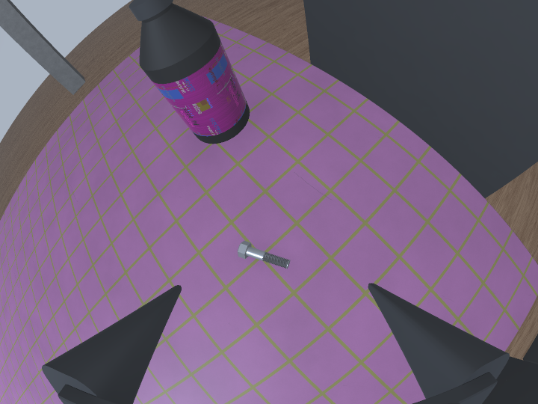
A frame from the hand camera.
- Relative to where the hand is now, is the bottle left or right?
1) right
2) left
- 2
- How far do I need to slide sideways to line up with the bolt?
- Left by 0.009 m.
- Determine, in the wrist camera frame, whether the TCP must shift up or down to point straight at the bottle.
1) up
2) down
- 1
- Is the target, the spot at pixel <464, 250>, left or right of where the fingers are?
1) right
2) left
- 1
